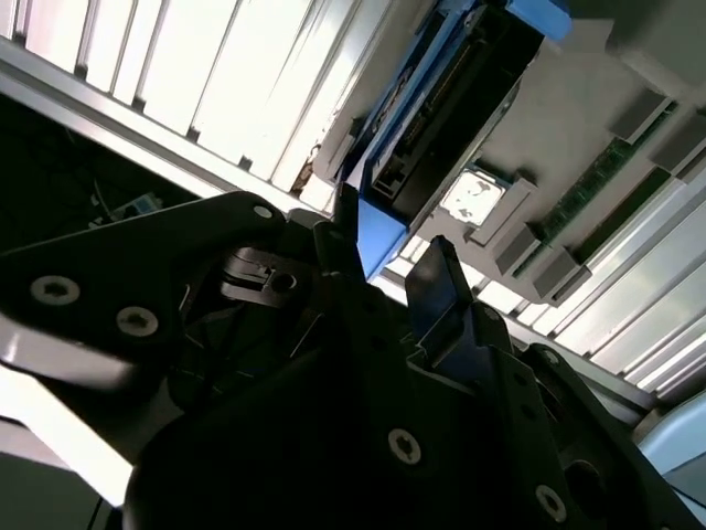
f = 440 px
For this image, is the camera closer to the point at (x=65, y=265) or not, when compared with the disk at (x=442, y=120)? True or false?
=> true
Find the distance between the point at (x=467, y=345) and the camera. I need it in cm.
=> 11.1 centimeters
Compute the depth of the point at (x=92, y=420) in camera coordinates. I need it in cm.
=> 6.3 centimeters
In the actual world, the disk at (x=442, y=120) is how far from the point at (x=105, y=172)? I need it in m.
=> 1.293 meters
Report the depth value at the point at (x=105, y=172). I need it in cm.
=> 119.5 centimeters
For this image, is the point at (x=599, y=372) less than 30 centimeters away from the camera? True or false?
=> false
